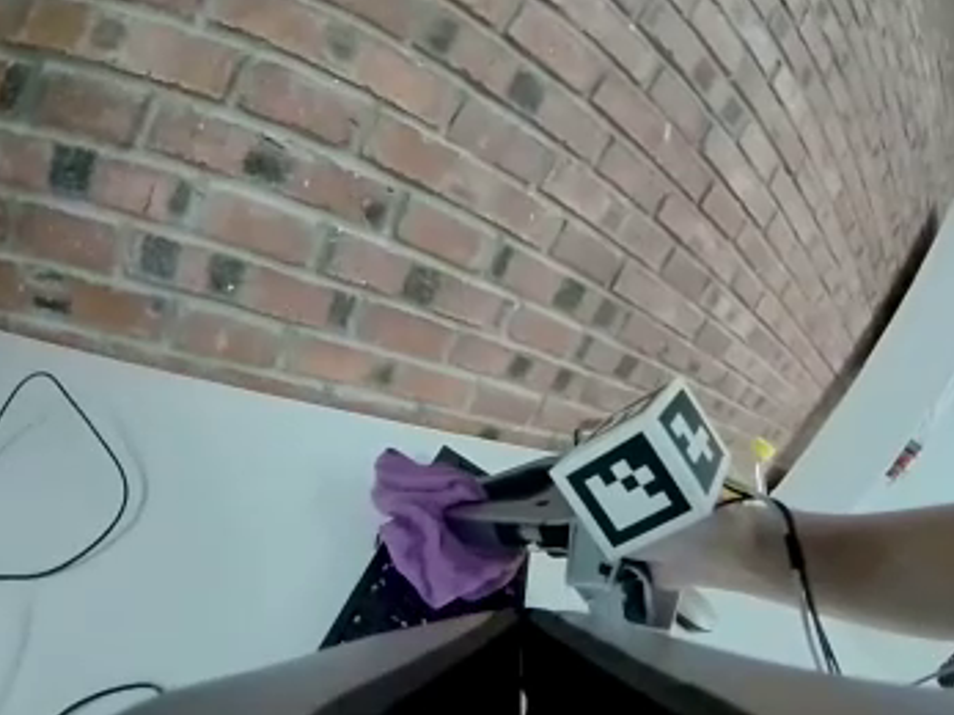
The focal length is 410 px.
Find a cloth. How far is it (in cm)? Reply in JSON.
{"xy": [411, 493], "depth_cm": 30.9}
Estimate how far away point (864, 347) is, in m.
1.212
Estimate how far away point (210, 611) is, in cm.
20.1
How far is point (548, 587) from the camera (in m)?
0.382
